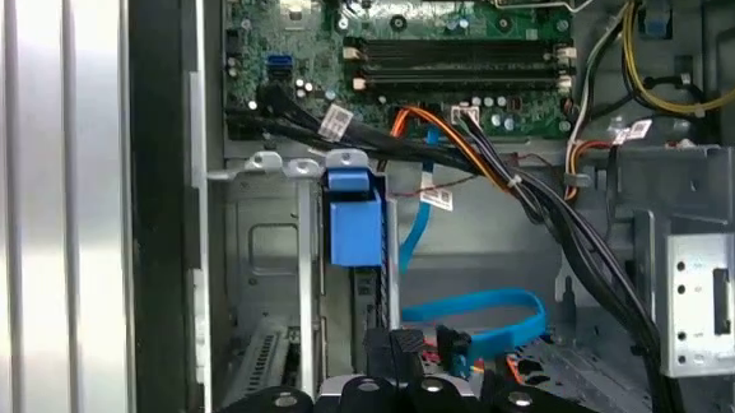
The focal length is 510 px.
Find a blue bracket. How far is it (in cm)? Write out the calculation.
Location: (352, 193)
Edges: (352, 169), (358, 265)
Size in pixels = sqrt((358 - 352)^2 + (265 - 169)^2) = 96 px
Actual size: about 4.0 cm
Depth = focal length * actual size / size in pixels = 510 * 4.0 / 96 = 21.2 cm
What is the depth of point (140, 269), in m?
0.187
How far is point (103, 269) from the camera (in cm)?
35.7
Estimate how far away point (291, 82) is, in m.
0.345
